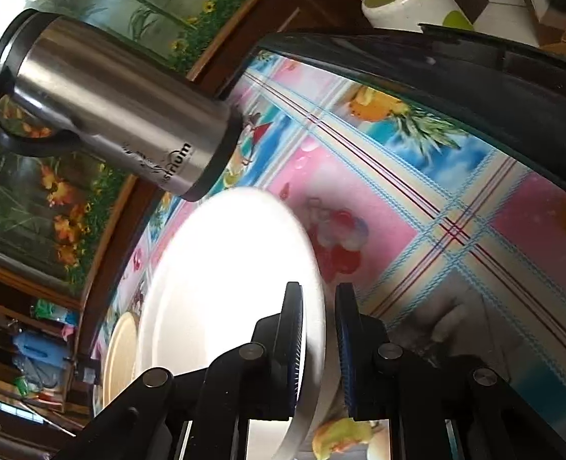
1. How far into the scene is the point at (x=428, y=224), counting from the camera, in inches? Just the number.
5
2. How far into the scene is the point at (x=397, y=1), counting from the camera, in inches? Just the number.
26
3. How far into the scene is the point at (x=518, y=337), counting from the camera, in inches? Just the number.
3
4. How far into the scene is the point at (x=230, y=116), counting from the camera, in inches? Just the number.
13
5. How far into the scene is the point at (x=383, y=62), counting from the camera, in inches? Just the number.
7
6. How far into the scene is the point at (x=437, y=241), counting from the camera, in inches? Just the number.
5
